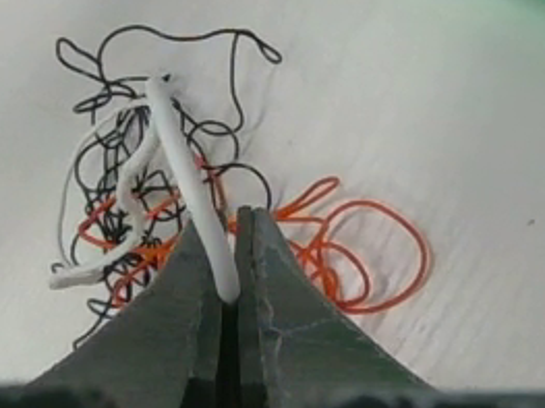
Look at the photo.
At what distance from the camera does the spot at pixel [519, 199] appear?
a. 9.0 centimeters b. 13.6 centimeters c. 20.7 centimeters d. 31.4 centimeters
d

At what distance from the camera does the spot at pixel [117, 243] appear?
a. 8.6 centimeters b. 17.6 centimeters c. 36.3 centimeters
c

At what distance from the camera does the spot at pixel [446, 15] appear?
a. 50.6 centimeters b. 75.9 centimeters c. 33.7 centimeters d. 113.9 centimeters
c

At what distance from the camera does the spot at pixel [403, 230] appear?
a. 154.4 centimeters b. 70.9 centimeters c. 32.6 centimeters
c

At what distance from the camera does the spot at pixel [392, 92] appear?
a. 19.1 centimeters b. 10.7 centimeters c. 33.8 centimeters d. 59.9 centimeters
c

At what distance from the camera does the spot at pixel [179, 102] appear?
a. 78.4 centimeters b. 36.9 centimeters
b

